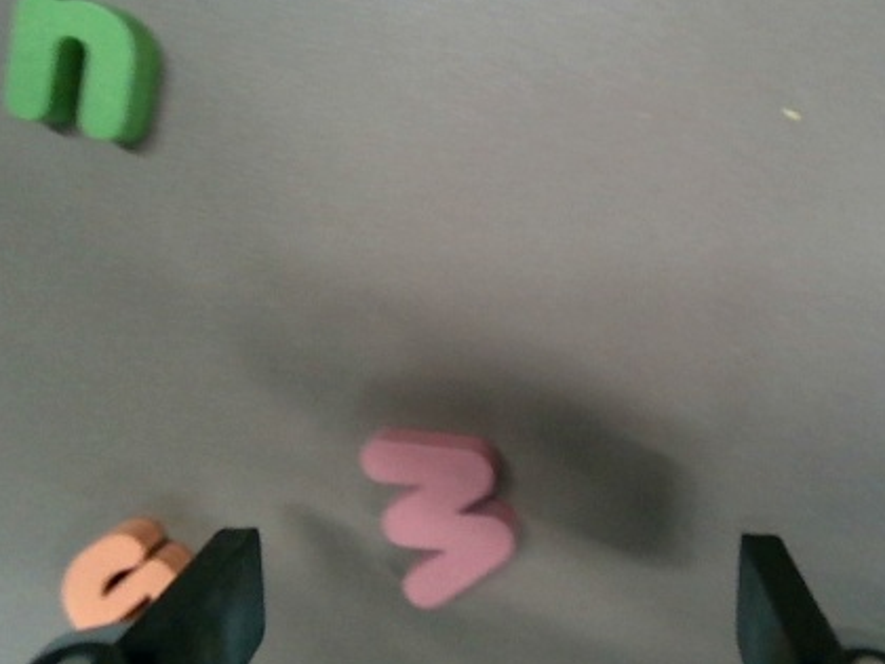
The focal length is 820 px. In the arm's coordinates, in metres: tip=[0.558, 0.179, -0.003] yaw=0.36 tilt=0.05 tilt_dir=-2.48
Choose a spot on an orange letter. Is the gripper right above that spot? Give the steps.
Orange letter: pixel (123, 572)
Where the gripper would land: (507, 555)
Error right in the picture ≈ -0.080 m
Error up in the picture ≈ -0.004 m
Picture right, in the arm's axes = (cos(yaw), sin(yaw)) = (cos(0.36), sin(0.36)) = (0.936, 0.352)
Picture up, in the arm's axes = (-sin(yaw), cos(yaw)) = (-0.352, 0.936)
Move = error right * picture right + error up * picture up = -0.080 * (0.936, 0.352) + (-0.004) * (-0.352, 0.936) = (-0.073, -0.032) m
New position = tip + move = (0.558, 0.179) + (-0.073, -0.032) = (0.485, 0.147) m
Distance to move = sqrt((-0.073)^2 + (-0.032)^2) = 0.080 m
Lined up (within 0.02 m)? 0.080 >= 0.02, so no
